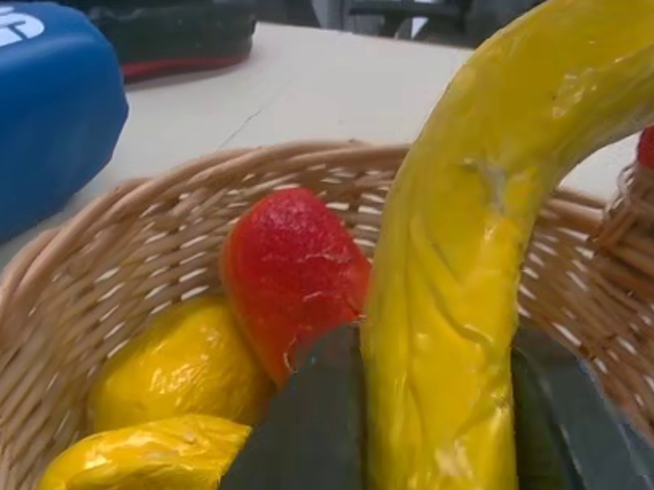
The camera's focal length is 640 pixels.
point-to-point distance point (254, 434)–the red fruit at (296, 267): 0.13 m
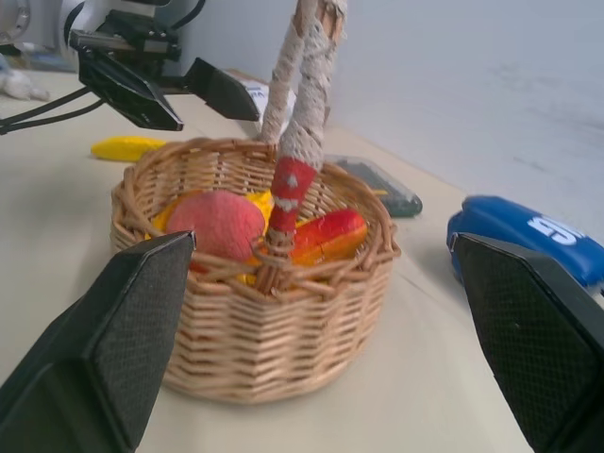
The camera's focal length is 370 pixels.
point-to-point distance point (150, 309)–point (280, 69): 0.27 m
